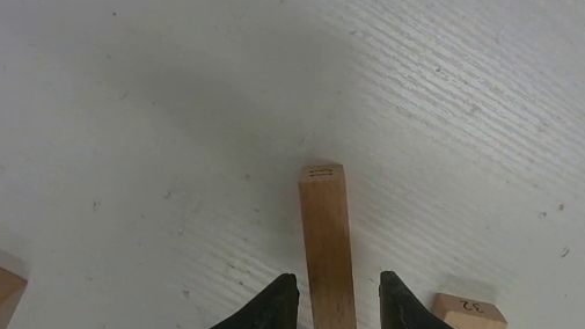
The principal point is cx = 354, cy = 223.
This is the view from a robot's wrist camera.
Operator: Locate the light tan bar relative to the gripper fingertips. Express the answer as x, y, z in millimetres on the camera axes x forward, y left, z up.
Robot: (-4, 2, 4)
